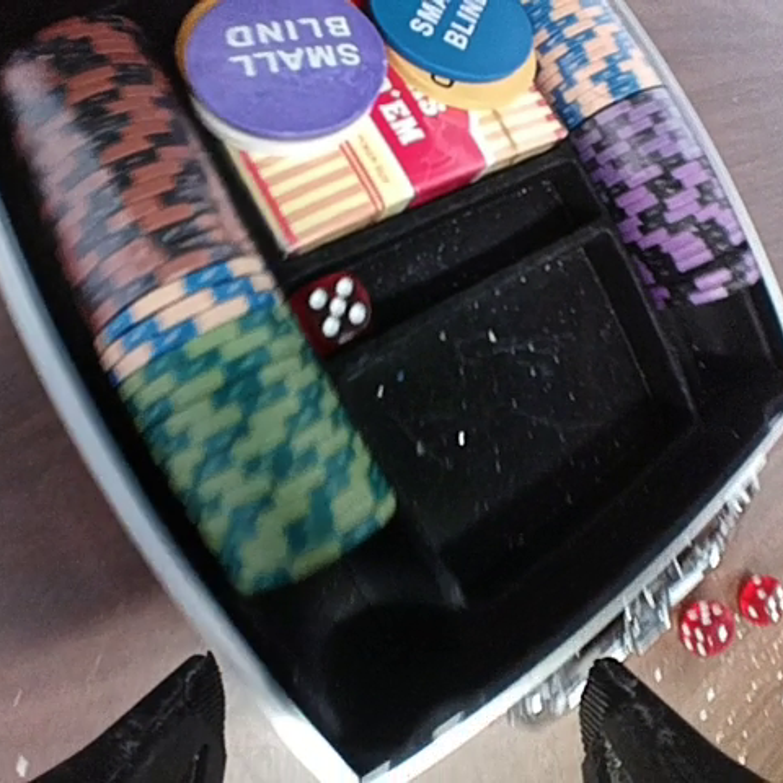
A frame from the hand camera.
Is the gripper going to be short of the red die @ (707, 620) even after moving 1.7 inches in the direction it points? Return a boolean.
true
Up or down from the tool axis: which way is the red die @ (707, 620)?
down
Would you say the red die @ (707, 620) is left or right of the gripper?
right
